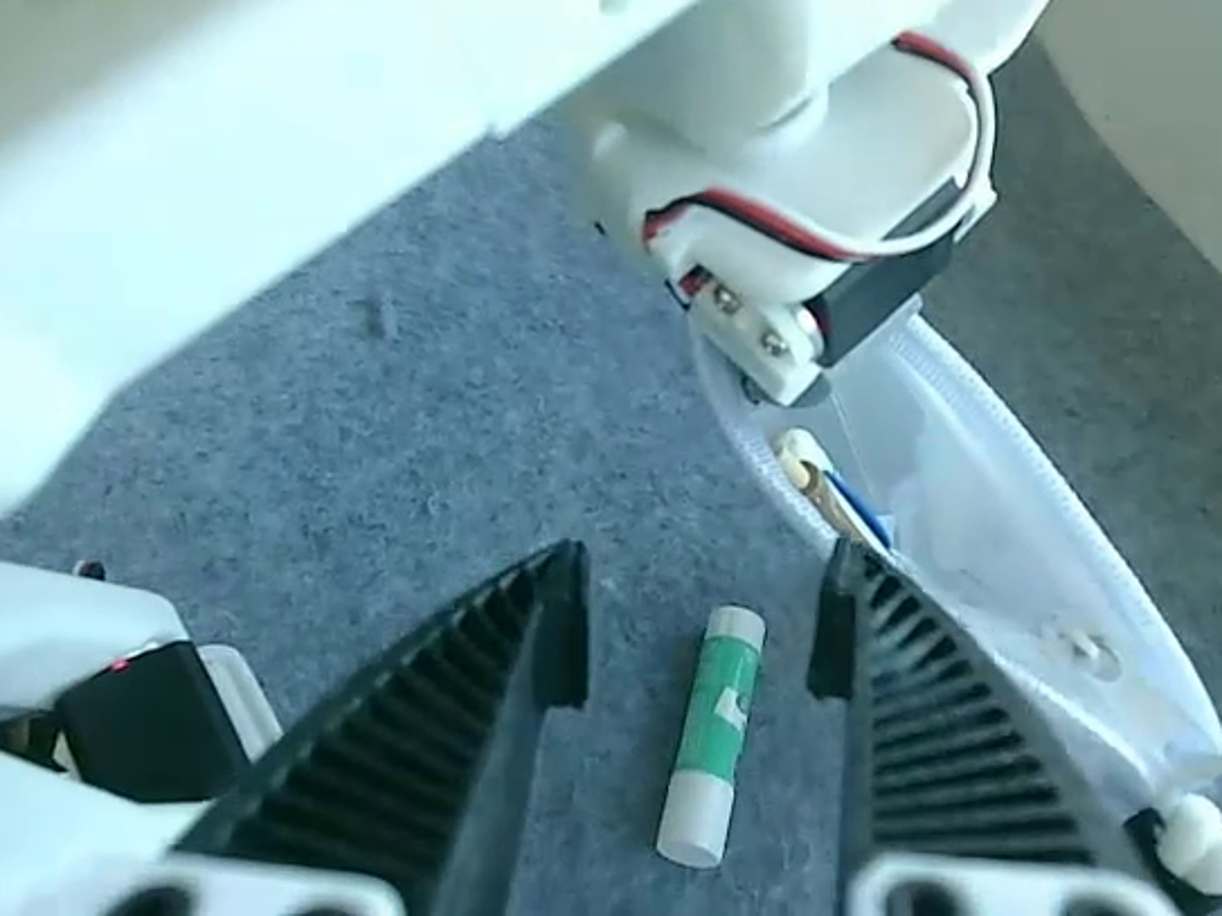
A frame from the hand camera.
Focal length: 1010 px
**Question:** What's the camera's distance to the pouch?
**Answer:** 18.5 centimetres from the camera.

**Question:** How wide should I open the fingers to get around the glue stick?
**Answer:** Maybe 1.9 centimetres.

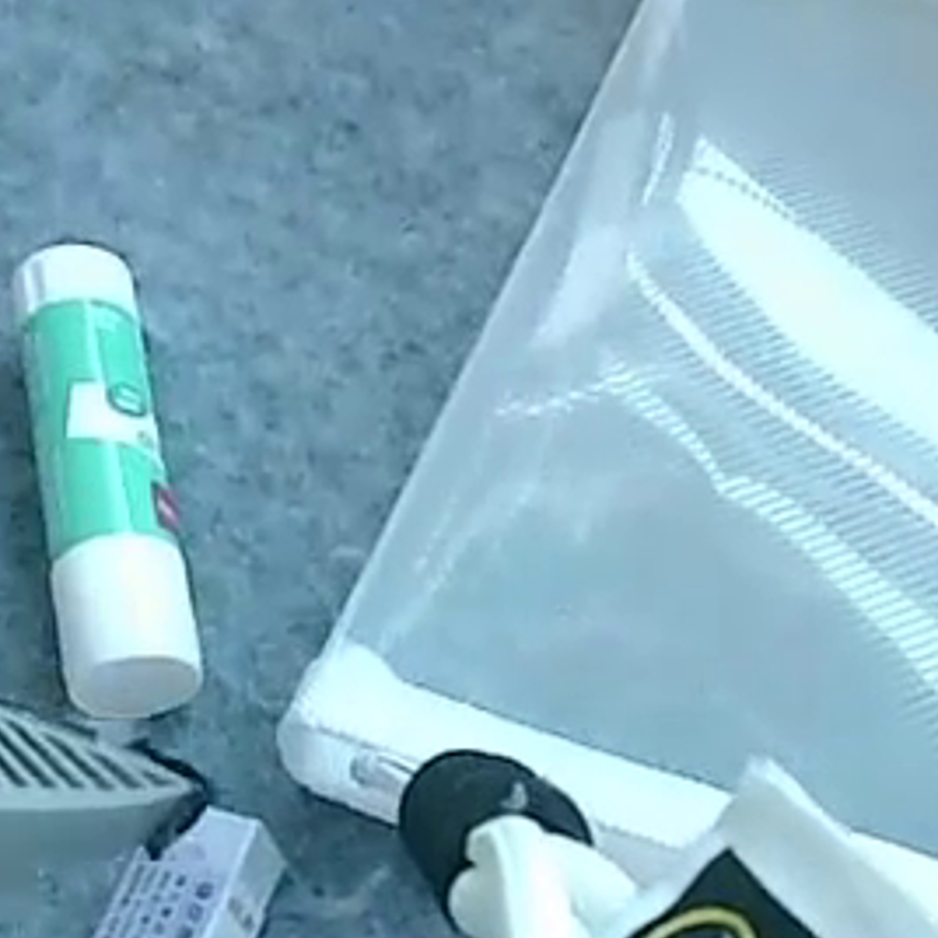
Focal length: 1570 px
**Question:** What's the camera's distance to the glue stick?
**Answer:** 24.5 centimetres from the camera.

